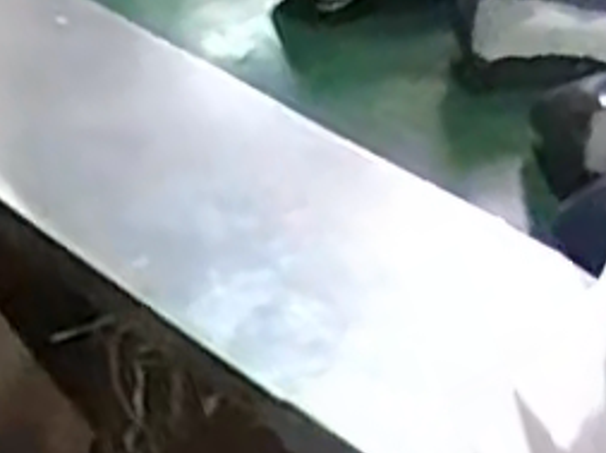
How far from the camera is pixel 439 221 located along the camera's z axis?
0.93m

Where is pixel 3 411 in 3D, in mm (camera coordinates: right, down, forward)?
(-346, 214, 1578)

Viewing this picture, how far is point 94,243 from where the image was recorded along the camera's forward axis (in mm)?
903

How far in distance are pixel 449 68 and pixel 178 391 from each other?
0.36 meters

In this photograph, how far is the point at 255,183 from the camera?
992mm

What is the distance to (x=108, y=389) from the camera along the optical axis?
3.904 feet

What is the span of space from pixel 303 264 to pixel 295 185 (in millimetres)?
94

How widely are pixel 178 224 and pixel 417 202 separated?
0.554ft

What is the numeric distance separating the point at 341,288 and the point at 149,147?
27.5 cm

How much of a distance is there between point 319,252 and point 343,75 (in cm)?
28.8

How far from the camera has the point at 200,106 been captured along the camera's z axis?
116.7cm

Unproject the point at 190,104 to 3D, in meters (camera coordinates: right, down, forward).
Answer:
(-0.095, -0.103, 1.172)

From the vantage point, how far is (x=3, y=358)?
5.352 feet

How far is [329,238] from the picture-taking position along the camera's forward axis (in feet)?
3.07

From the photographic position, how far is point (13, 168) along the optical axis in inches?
40.67

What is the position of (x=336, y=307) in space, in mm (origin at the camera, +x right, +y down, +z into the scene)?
(22, 52, 867)

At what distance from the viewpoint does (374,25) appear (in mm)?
1214
